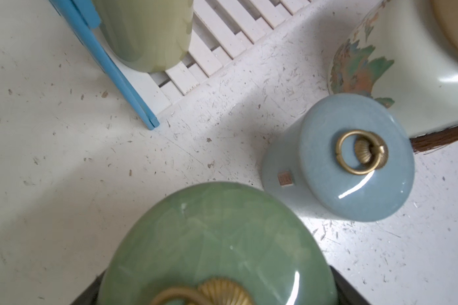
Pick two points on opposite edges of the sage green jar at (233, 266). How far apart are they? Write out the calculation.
Physical span ≈ 7.2 cm
Endpoints: (108, 266), (328, 266)
Span in pixels = 328 - 108 = 220 px
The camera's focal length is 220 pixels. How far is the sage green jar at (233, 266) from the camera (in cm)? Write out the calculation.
Depth = focal length · physical span / span in pixels = 220 · 7.2 / 220 = 7.2 cm
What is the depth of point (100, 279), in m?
0.084
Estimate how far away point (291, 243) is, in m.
0.072
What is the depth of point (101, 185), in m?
0.194
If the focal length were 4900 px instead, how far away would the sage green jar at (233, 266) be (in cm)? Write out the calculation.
Depth = focal length · physical span / span in pixels = 4900 · 7.2 / 220 = 160.4 cm
